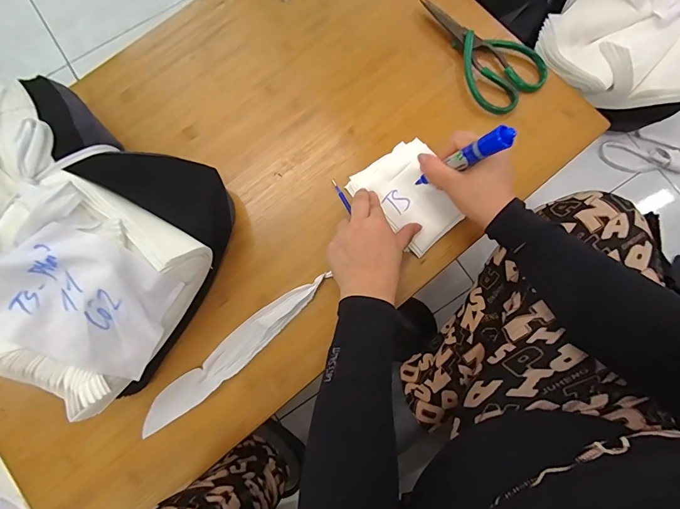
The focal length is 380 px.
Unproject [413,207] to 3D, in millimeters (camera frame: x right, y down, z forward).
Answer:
(86, -55, 447)

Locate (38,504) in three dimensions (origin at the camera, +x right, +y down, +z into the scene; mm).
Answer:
(-323, 269, 407)

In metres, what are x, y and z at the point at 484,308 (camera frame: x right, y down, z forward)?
(0.172, 0.064, 0.451)

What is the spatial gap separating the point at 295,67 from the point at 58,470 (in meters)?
0.547

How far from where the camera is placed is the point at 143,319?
1.143 feet

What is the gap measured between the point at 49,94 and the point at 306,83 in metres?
0.284

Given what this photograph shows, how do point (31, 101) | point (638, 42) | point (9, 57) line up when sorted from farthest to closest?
point (9, 57) > point (638, 42) > point (31, 101)

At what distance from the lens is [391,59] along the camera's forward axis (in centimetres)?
49.7

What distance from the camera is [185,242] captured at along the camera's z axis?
0.373 m

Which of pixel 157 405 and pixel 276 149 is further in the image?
pixel 276 149

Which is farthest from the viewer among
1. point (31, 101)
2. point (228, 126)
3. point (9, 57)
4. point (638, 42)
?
point (9, 57)

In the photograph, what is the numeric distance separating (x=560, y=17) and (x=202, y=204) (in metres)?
0.627

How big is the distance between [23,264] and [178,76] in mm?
319

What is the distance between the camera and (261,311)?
0.438 meters

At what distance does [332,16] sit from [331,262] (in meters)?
0.357

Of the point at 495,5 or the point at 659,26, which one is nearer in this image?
the point at 495,5

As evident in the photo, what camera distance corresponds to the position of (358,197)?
1.366 feet

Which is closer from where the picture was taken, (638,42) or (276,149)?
(276,149)

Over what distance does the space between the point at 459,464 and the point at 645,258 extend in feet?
0.944

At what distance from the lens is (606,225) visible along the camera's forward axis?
0.413 meters

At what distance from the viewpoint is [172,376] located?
42.5 centimetres

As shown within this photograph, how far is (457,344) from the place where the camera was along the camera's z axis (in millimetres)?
464

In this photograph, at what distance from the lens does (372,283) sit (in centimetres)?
36.5
